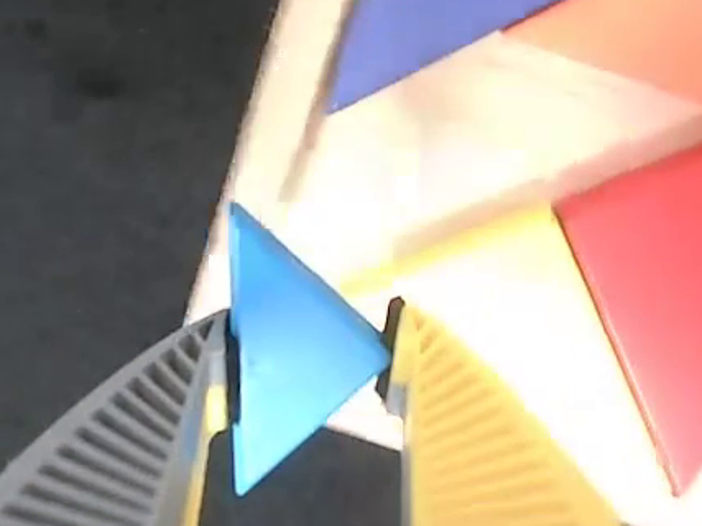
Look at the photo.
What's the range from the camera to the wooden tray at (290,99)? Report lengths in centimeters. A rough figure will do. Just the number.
14
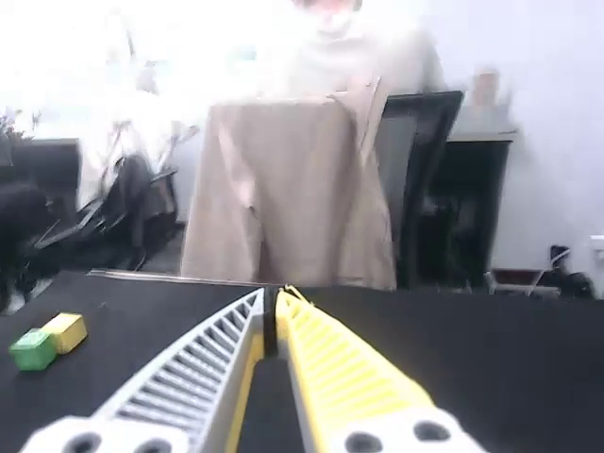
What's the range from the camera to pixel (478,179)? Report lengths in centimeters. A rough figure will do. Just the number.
124
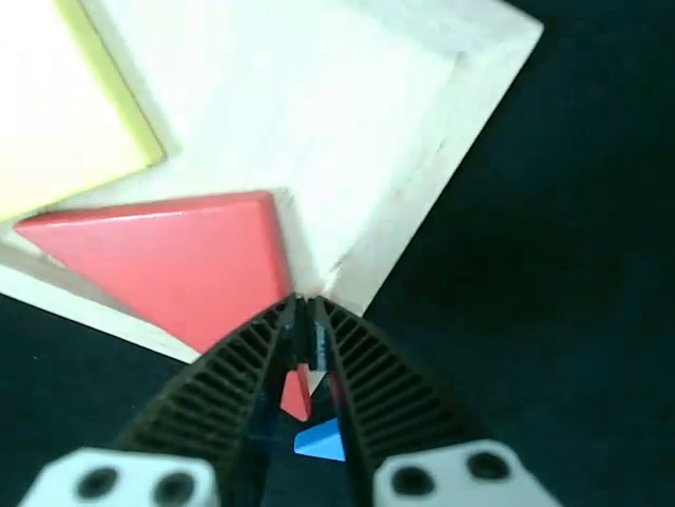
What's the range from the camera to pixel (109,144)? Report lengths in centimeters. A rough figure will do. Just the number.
12
